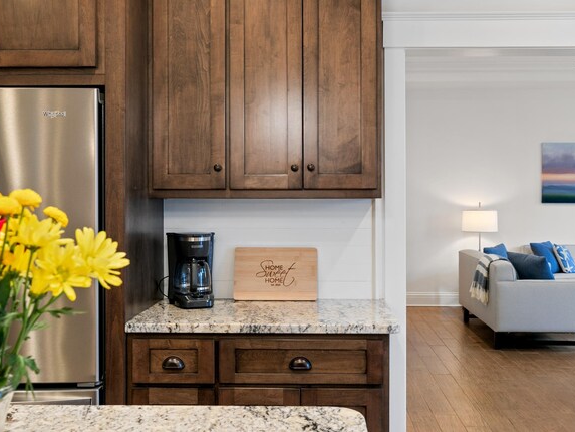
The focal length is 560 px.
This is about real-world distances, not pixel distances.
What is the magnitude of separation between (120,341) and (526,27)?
7.91 ft

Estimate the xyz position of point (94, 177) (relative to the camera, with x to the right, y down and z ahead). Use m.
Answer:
(-0.71, -0.14, 2.07)

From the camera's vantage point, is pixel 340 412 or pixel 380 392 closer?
pixel 340 412

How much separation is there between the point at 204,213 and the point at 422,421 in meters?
2.01

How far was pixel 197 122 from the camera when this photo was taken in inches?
95.2

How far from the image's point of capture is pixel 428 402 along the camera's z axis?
3951 millimetres

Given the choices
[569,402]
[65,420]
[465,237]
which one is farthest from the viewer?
[465,237]

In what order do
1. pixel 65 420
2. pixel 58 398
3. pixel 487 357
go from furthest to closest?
pixel 487 357 → pixel 58 398 → pixel 65 420

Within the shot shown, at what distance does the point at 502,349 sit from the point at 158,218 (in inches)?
163

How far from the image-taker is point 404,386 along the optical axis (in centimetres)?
272

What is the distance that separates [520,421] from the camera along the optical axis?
3652 mm

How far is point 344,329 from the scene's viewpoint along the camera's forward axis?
212 centimetres

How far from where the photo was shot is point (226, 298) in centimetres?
272

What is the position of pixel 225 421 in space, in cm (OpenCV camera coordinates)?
(-13, 42, 113)

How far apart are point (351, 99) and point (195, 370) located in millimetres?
1280

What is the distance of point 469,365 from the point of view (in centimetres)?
493

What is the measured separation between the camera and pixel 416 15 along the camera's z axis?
2771 mm

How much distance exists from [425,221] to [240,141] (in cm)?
554

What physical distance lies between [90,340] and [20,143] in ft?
2.52

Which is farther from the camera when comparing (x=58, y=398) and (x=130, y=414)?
(x=58, y=398)

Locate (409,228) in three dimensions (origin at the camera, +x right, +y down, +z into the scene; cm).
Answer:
(164, 17, 759)

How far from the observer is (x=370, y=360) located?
212cm

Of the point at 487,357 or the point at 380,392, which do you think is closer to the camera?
the point at 380,392
